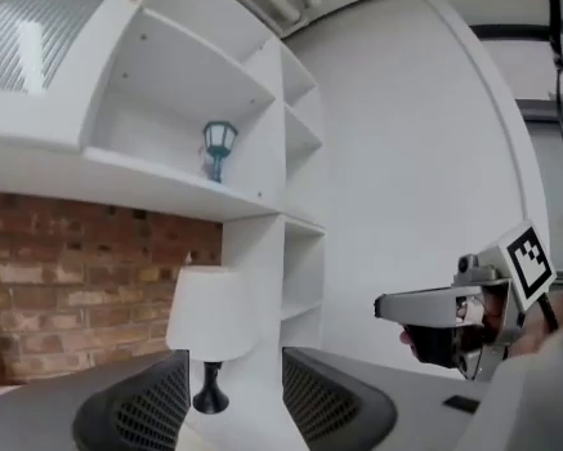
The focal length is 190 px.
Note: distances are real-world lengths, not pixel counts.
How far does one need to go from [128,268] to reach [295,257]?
571 millimetres

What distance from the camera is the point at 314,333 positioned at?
0.64 meters

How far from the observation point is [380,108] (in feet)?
2.77

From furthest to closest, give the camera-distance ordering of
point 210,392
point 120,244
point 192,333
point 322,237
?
point 322,237
point 120,244
point 210,392
point 192,333

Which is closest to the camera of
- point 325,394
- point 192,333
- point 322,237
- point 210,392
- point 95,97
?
point 325,394

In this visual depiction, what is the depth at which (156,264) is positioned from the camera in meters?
0.49

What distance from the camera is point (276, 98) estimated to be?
1.707 ft

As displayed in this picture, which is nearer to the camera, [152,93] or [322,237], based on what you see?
[152,93]

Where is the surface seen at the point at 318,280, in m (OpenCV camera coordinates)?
(0.135, 0.190, 0.678)

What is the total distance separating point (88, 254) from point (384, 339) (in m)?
1.01

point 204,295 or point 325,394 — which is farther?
point 204,295

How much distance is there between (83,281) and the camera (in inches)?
12.24

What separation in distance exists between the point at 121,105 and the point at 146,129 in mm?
96

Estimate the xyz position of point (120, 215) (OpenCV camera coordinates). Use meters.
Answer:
(-0.428, -0.038, 0.413)

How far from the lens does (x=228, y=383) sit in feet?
1.58

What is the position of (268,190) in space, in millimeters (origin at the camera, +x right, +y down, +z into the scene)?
(-31, -90, 495)

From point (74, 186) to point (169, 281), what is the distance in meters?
0.39

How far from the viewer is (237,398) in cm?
45.4

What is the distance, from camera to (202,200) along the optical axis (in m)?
0.37

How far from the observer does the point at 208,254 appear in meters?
0.65

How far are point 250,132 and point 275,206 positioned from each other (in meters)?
0.27

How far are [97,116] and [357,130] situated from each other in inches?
38.94
